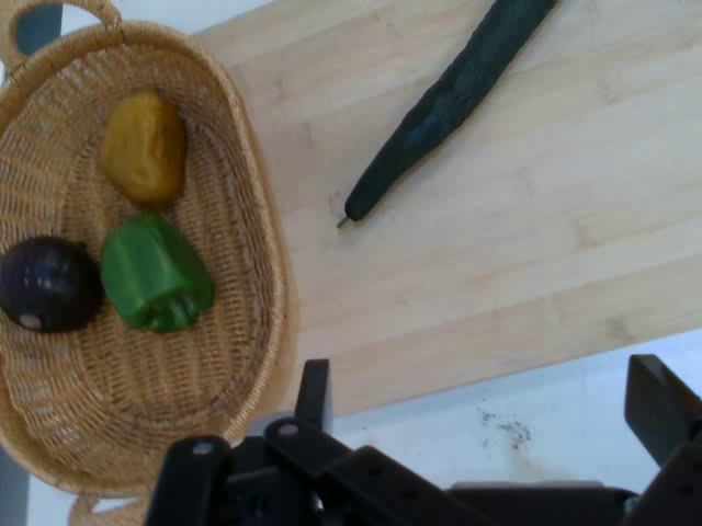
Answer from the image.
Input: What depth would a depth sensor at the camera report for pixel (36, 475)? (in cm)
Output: 49.3
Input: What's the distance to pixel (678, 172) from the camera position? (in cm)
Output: 46.7
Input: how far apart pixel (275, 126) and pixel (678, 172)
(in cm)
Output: 31.3
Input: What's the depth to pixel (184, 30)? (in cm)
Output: 62.1
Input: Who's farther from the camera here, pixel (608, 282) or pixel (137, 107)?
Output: pixel (137, 107)
